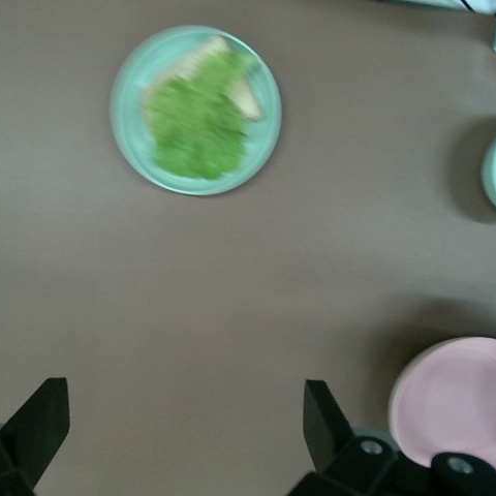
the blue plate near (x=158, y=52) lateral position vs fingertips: 5.4cm to the left
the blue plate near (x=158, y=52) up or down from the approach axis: up
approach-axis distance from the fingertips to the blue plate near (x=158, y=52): 34.7cm
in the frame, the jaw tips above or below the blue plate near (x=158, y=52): below
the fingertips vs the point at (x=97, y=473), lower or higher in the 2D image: higher
